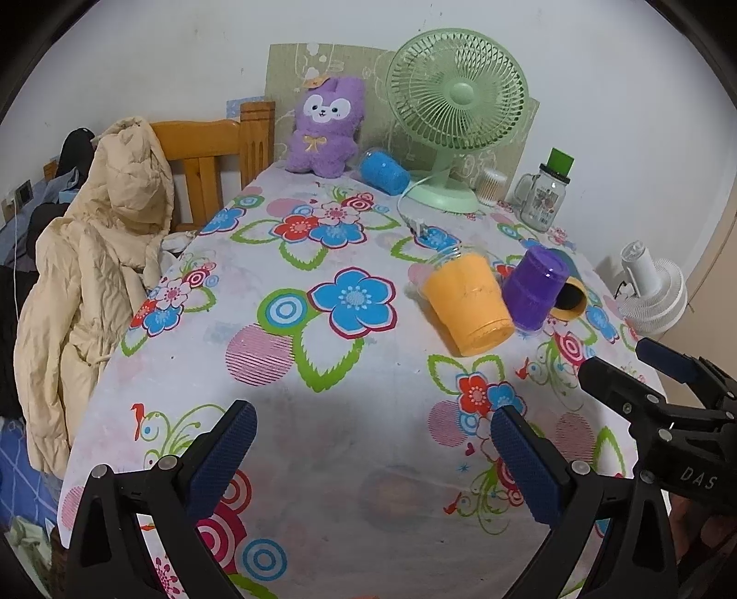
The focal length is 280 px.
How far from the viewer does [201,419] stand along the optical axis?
0.165m

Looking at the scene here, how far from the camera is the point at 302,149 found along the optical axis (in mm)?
450

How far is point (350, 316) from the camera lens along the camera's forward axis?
0.255 meters

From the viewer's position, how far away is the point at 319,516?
0.140 metres

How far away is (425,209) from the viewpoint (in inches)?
17.92

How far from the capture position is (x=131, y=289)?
1.072 feet

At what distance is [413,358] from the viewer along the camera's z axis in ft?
0.770

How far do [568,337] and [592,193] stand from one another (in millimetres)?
588

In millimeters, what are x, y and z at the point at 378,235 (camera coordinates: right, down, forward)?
(9, -115, 363)

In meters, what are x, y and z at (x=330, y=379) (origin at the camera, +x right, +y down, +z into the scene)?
(-0.031, 0.043, 0.209)

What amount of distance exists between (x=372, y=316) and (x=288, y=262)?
0.376ft

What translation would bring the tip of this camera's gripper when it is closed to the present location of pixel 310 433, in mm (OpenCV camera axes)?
(-41, 40, 47)

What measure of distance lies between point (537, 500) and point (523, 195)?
636 mm

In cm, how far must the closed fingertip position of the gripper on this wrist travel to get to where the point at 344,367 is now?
9.0

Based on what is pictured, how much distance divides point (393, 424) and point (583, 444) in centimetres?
18.9

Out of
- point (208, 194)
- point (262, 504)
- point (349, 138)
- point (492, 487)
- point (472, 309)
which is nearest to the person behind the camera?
point (262, 504)

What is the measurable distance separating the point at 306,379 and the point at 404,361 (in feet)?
0.263

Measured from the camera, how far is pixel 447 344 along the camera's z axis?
0.824ft

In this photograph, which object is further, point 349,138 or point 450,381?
point 349,138

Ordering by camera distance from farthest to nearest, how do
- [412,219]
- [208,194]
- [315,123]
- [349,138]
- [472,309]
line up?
[208,194] → [349,138] → [315,123] → [412,219] → [472,309]

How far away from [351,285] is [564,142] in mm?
663

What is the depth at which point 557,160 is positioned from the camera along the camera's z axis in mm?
407

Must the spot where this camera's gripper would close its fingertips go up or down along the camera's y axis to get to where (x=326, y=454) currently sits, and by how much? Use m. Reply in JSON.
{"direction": "down", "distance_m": 0.051}

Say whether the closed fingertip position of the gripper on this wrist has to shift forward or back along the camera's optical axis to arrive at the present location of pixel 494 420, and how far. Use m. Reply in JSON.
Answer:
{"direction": "back", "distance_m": 0.025}

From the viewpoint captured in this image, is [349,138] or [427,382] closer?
[427,382]

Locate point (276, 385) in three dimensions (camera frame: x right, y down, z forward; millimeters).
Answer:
(-70, 47, 197)
